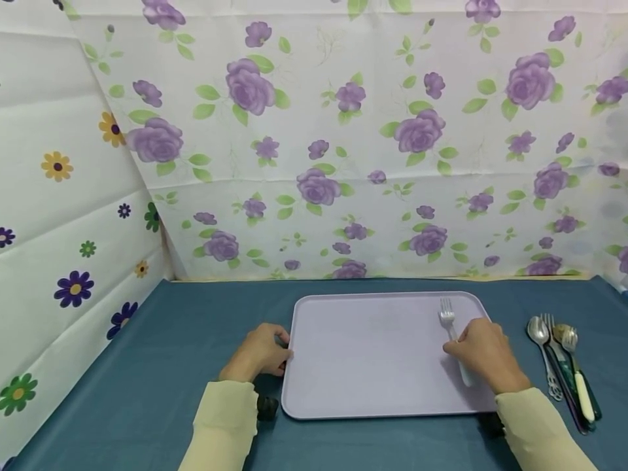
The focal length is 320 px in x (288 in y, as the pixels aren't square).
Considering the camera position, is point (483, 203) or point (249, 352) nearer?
point (249, 352)

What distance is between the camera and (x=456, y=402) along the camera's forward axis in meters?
0.459

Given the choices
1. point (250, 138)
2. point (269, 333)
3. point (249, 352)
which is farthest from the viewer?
point (250, 138)

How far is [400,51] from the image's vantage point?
0.471 m

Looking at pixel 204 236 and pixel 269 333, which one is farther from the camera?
pixel 204 236

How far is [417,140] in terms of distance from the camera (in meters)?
0.552

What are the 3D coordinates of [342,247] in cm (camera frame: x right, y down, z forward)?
(6.3, 3.0, 69.7)

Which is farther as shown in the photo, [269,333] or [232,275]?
[232,275]

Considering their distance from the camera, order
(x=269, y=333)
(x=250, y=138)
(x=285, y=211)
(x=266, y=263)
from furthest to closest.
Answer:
(x=266, y=263)
(x=285, y=211)
(x=250, y=138)
(x=269, y=333)

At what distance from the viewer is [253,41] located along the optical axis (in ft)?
1.598

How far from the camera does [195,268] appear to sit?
2.436ft

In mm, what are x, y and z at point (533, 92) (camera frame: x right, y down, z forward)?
(358, -260, 495)

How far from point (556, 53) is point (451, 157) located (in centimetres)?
22.0

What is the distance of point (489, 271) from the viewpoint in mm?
706

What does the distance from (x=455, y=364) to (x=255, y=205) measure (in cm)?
47.7

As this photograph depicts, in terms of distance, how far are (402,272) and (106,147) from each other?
0.616 m

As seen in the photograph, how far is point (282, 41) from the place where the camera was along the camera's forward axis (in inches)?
18.93

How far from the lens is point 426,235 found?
67.3 centimetres

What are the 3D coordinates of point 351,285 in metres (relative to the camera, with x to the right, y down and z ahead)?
(0.087, 0.127, 0.732)

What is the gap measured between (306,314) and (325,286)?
11.4cm

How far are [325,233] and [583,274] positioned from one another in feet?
1.976

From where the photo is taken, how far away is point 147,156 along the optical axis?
0.566 m

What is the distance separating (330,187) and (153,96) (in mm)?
322
